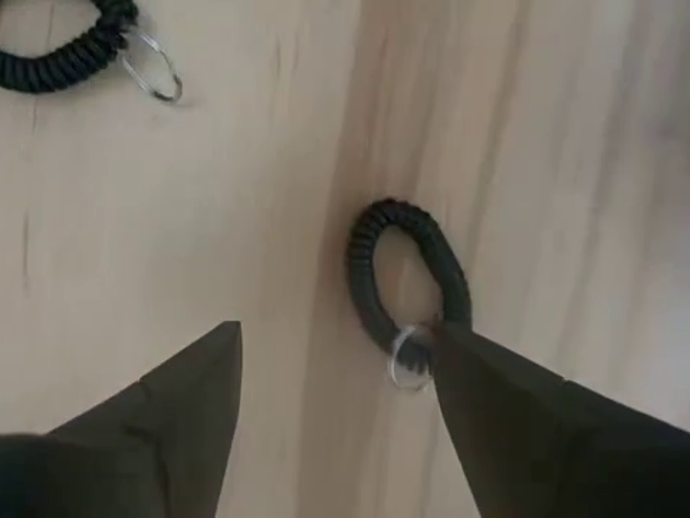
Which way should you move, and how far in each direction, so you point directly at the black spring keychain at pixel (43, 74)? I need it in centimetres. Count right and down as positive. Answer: [-8.4, -6.0]
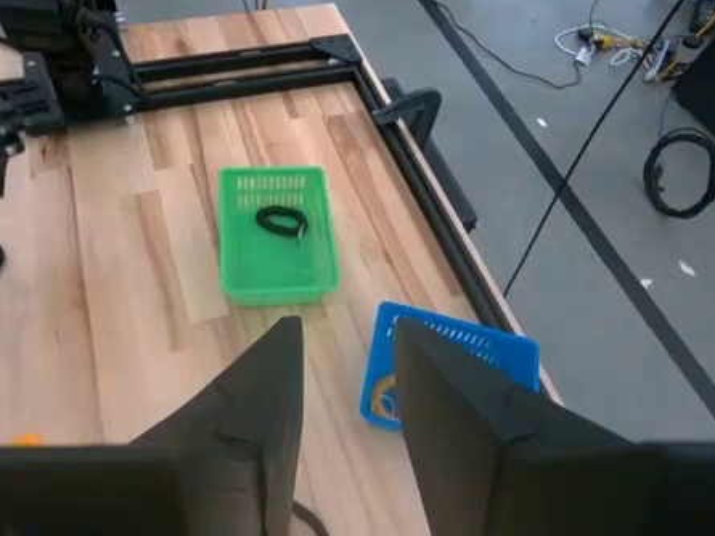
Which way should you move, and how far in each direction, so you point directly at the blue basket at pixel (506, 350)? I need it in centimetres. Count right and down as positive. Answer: [18.4, 21.0]
